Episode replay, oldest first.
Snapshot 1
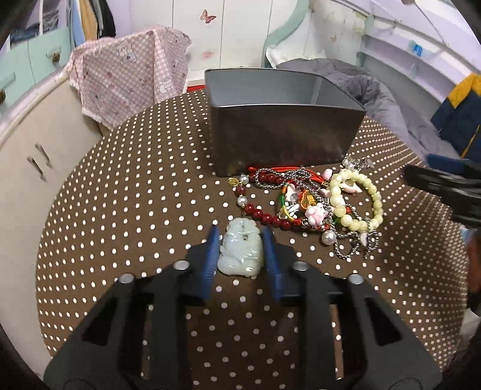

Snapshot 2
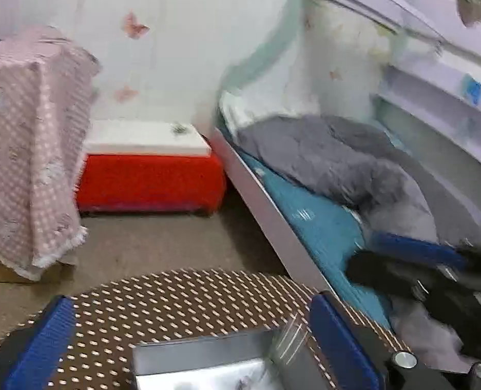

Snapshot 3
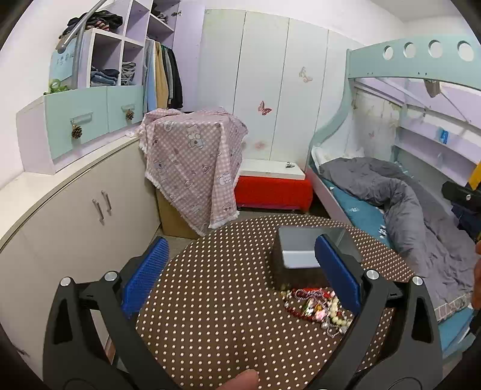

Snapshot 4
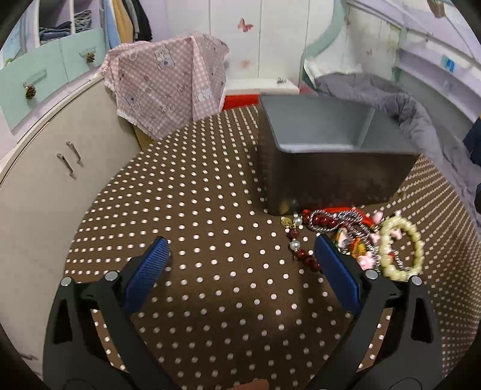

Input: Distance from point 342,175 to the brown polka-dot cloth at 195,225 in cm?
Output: About 12.0 cm, straight-line.
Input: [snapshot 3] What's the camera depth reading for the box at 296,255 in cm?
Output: The camera is 25.6 cm from the box at 296,255.
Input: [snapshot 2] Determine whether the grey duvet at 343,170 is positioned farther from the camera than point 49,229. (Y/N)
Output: Y
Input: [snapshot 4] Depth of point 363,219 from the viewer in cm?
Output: Depth: 14.1 cm.
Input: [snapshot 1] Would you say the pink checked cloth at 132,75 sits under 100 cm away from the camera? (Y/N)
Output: Y
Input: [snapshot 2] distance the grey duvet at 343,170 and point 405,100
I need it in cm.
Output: Looks like 104.0 cm.
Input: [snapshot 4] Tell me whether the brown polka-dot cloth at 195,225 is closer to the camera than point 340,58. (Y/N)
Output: Y
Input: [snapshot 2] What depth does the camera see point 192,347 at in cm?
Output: Close to 22.0 cm.
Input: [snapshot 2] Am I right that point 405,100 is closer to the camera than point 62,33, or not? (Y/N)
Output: N
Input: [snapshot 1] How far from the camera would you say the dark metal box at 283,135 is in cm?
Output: Depth: 13.5 cm.
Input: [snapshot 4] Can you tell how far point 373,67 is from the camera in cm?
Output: Maybe 122.0 cm.
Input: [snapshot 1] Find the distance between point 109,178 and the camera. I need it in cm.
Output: 15.1 cm, roughly.
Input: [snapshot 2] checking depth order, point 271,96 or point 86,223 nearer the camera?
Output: Point 86,223 is the nearer one.
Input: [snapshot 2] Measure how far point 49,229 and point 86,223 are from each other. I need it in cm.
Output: About 60.3 cm.
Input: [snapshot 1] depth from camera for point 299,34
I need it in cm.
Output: I'd say 120.1 cm.
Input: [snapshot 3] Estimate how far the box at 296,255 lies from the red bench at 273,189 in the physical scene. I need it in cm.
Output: Somewhere around 127.3 cm.
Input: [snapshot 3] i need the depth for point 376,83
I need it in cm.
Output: It's about 129.7 cm away.
